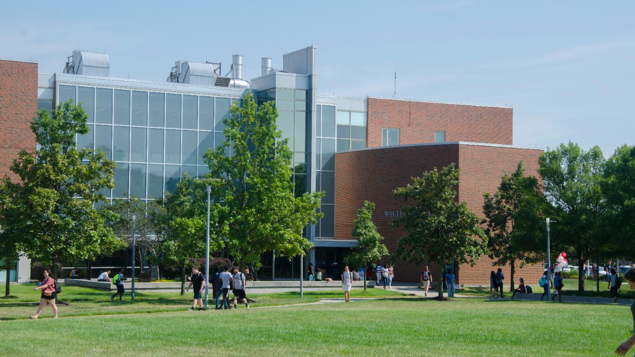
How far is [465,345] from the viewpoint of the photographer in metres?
13.7

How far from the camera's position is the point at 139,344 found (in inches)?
533

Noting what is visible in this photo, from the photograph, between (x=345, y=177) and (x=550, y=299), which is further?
(x=345, y=177)

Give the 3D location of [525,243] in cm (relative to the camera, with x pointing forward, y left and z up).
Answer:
(3847, -1164, -362)

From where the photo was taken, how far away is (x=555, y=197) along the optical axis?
3897cm

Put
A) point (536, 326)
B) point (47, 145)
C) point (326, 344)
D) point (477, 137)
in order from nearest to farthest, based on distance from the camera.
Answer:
point (326, 344)
point (536, 326)
point (47, 145)
point (477, 137)

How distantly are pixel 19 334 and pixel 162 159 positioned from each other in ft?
111

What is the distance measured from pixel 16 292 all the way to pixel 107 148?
13.6m

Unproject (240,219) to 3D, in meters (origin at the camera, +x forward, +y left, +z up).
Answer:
(30.11, 3.38, -1.79)

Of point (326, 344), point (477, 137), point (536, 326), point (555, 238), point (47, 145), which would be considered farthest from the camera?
point (477, 137)

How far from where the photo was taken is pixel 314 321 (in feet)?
60.5

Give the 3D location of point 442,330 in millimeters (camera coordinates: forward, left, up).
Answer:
(16156, -2931, -3572)

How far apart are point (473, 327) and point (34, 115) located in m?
37.2

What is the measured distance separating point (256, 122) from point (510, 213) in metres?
18.7

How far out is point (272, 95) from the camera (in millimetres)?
50594

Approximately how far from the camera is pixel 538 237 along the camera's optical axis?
37625 millimetres

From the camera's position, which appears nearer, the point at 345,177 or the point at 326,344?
the point at 326,344

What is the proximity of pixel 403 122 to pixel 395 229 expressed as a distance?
12.3m

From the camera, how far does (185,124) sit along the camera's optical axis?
49.1 metres

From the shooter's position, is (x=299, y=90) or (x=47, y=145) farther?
(x=299, y=90)

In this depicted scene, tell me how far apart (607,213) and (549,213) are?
4.08 m

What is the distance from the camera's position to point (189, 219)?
96.2 feet

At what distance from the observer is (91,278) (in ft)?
152
